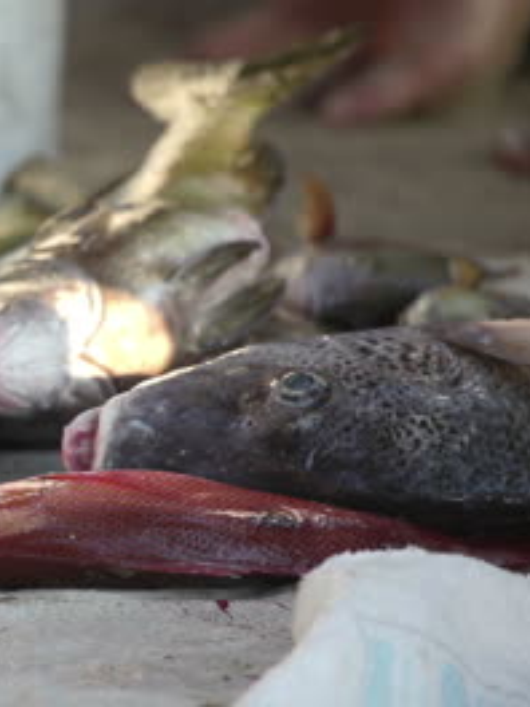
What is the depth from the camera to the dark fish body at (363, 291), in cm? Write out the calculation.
Edge pixels: (286, 288), (449, 277)
Real size across the line of sight: about 38.4 cm
Apparent size = sqrt((449 - 286)^2 + (288 - 277)^2) = 163 px
Focal length: about 1670 px
Depth = focal length * real size / apparent size = 1670 * 38.4 / 163 = 393.4 cm
